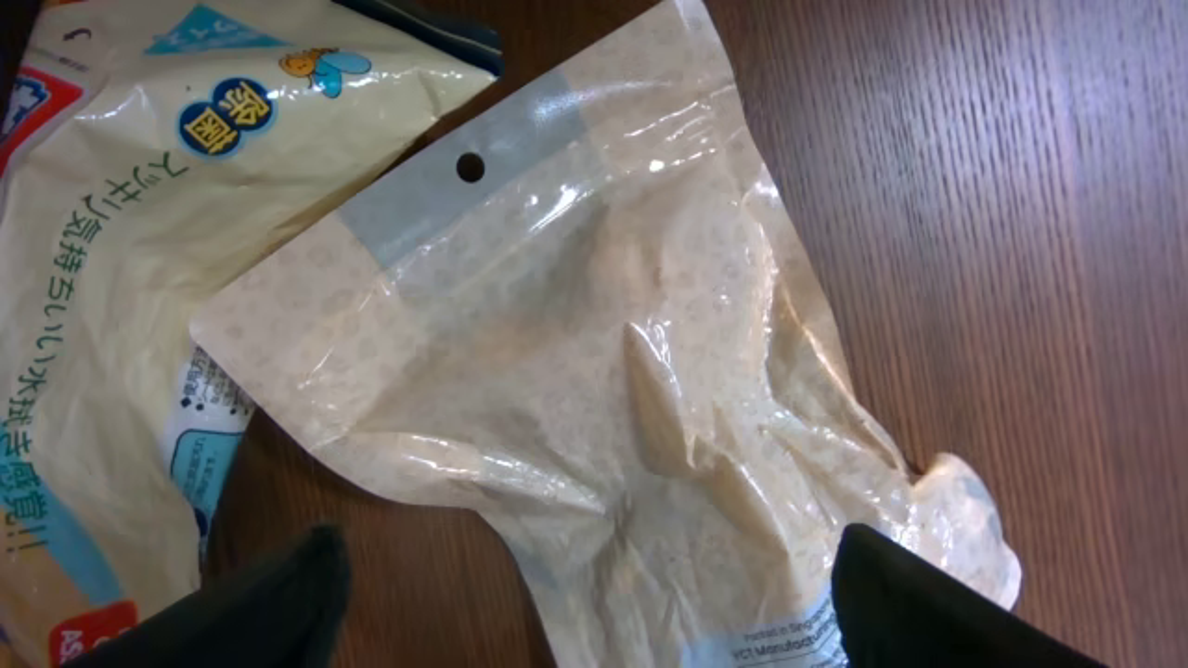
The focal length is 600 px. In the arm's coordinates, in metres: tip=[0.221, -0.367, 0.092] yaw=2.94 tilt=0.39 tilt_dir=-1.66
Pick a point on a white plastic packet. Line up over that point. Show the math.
White plastic packet: pixel (208, 117)
Spot straight below the gripper: (602, 437)
Gap right in the image: about -0.090 m
Gap up in the image: about 0.083 m
Image right, in the arm's axes = (cos(yaw), sin(yaw)) = (cos(2.94), sin(2.94)) = (-0.980, 0.200)
Image up, in the arm's axes = (-sin(yaw), cos(yaw)) = (-0.200, -0.980)
Move = gap right * image right + gap up * image up = -0.090 * (-0.980, 0.200) + 0.083 * (-0.200, -0.980) = (0.072, -0.099) m
Goal = tip + move = (0.221, -0.367) + (0.072, -0.099) = (0.293, -0.466) m
Length of the move = sqrt(0.072^2 + (-0.099)^2) = 0.122 m
Lined up before the move (within 0.02 m)? 0.122 >= 0.02, so no
